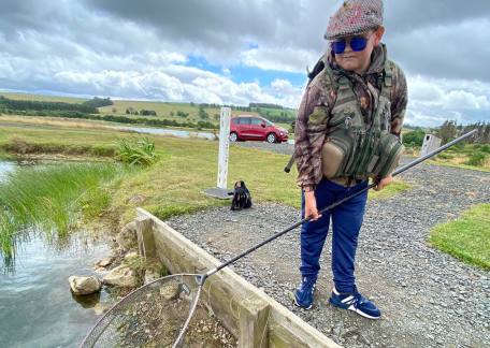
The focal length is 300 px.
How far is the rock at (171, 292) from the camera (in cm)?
313.3
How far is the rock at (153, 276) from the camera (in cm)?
432.0
